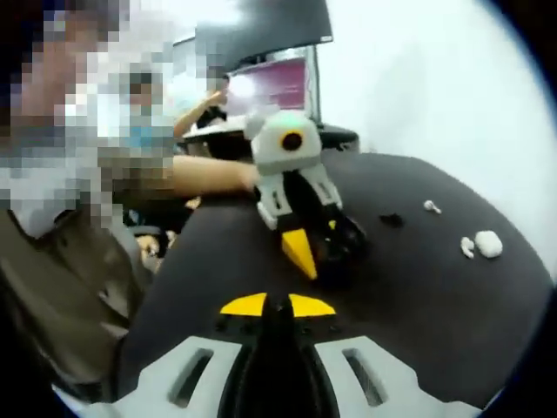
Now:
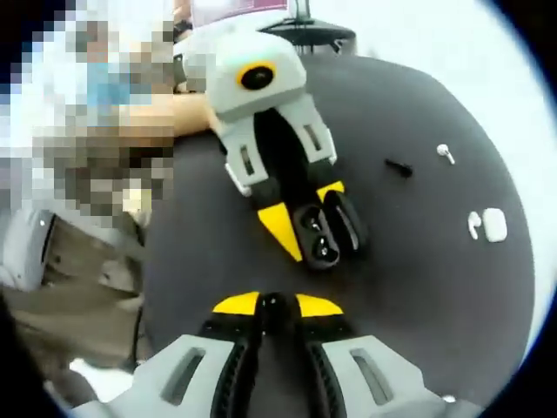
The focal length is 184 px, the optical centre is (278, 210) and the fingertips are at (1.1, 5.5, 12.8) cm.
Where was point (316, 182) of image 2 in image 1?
[328, 216]
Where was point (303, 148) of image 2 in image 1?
[317, 196]
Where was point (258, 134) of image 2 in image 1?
[285, 186]
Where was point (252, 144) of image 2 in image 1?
[281, 191]
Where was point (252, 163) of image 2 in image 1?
[280, 202]
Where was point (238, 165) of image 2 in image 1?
[270, 202]
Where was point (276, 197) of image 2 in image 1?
[297, 225]
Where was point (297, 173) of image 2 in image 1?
[313, 213]
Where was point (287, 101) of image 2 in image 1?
[307, 166]
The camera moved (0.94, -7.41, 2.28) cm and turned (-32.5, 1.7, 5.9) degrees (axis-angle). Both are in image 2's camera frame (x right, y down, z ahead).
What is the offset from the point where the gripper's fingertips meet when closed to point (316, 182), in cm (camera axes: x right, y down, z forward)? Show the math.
In image 1: (328, 216)
Lens distortion: small
Corrected for the turn = (328, 216) rotated by (32.5, -1.7, -5.9) degrees = (324, 95)
Parallax in y = 95 − 182 = -87 px
Pixels from centre = 95 − 210 = -115 px
Depth = (focal length × move down − pixels from centre × move ahead) / parallax = (184 × (-7.41) − (-115) × 2.28) / (-87) = (-1363.44 − (-262.2)) / (-87) = -1101.24 / (-87) = 12.7 cm
Right of the camera = (x − centre x) × depth / focal length = (316 − 278) × 12.7 / 184 = 2.6 cm
Down from the camera = (y − centre y) × depth / focal length = (182 − 210) × 12.7 / 184 = -1.9 cm
Offset = (right, down, depth) − fingertips = (2.6, -1.9, 12.7) − (1.1, 5.5, 12.8) = (1.5, -7.4, -0.1) cm
Would closing now pinch that exact spot? no
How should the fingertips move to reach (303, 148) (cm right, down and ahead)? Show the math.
In image 1: (317, 196)
Lens distortion: small
Corrected for the turn = (317, 196) rotated by (32.5, -1.7, -5.9) degrees = (312, 68)
Parallax in y = 68 − 148 = -80 px
Pixels from centre = 68 − 210 = -142 px
Depth = (focal length × move down − pixels from centre × move ahead) / parallax = (184 × (-7.41) − (-142) × 2.28) / (-80) = (-1363.44 − (-323.76)) / (-80) = -1039.68 / (-80) = 13.0 cm
Right of the camera ≈ 1.8 cm
Down from the camera ≈ -4.6 cm
Offset = (right, down, depth) − fingertips = (1.8, -4.6, 13.0) − (1.1, 5.5, 12.8) = (0.7, -10.1, 0.2) cm
Would closing now pinch that exact spot? no
